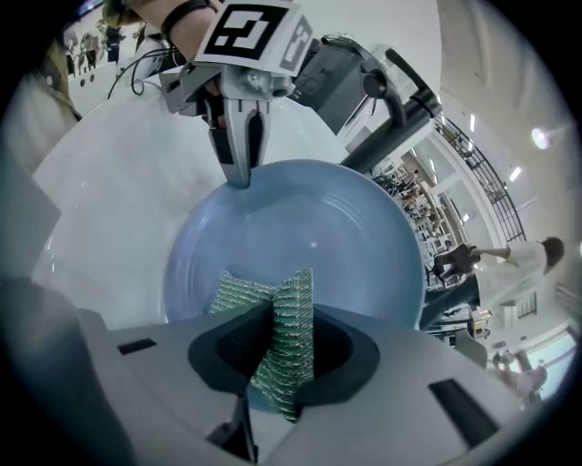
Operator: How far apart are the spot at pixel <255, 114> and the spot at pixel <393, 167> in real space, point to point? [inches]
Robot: It comes to 168.8 inches.
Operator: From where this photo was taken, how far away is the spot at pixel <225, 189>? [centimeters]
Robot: Maybe 15.3 centimeters.
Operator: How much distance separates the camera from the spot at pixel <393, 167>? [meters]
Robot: That's 2.908 meters.
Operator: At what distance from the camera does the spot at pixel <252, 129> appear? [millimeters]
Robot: That's 144 millimeters.
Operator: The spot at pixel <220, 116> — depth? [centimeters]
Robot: Maybe 9.4 centimeters.
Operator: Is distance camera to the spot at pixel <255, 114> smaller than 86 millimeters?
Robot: no
